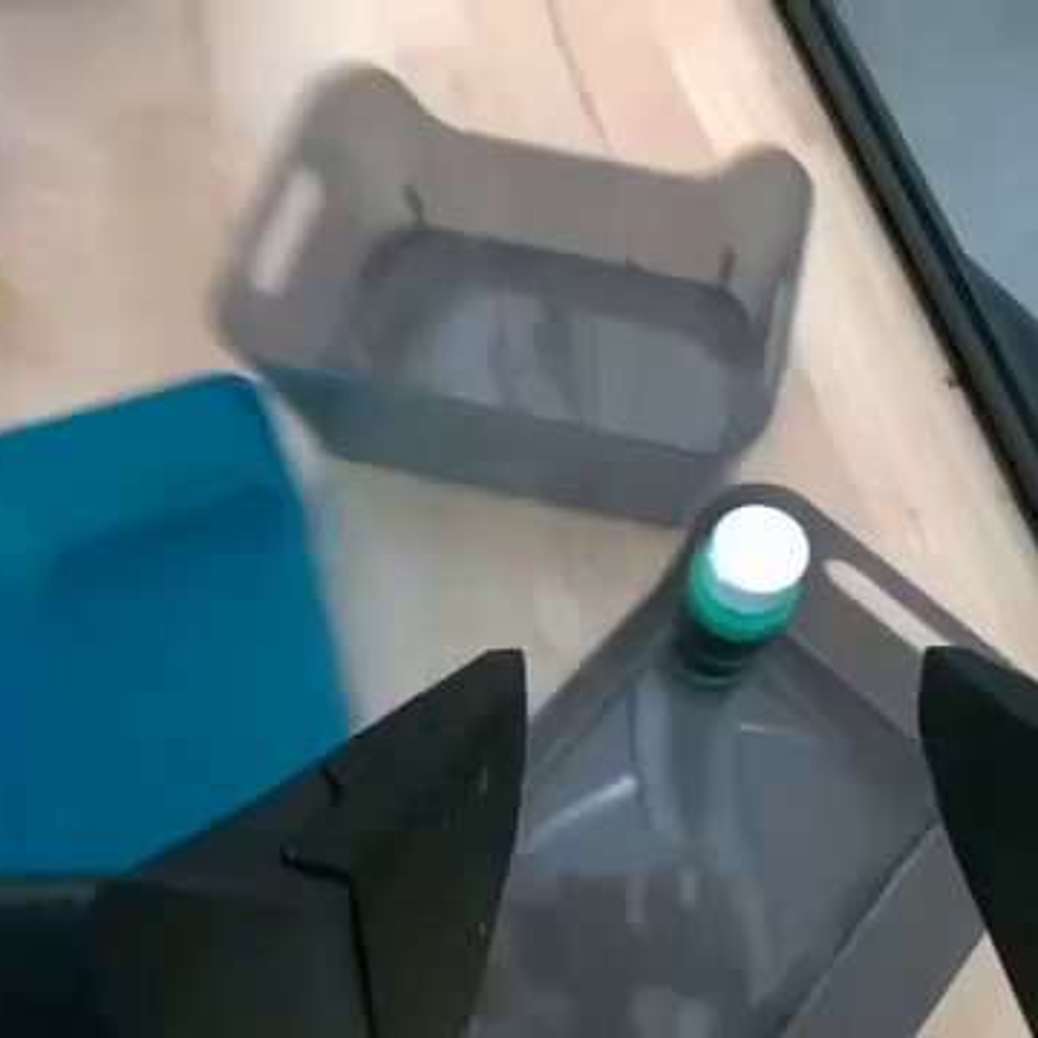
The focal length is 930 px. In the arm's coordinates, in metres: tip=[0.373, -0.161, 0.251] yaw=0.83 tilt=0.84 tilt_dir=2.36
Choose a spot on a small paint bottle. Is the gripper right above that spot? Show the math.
Small paint bottle: at (751, 563)
Going straight down, the gripper lands at: (630, 891)
Gap right in the image ≈ 0.030 m
Gap up in the image ≈ 0.078 m
Image right, in the arm's axes = (cos(yaw), sin(yaw)) = (cos(0.83), sin(0.83)) = (0.675, 0.738)
Image up, in the arm's axes = (-sin(yaw), cos(yaw)) = (-0.738, 0.675)
Move = gap right × image right + gap up × image up = 0.030 × (0.675, 0.738) + 0.078 × (-0.738, 0.675) = (-0.037, 0.075) m
Target = tip + move = (0.373, -0.161) + (-0.037, 0.075) = (0.336, -0.086) m
Length of the move = √((-0.037)² + 0.075²) = 0.084 m
Lined up (within 0.02 m)? 0.084 ≥ 0.02, so no
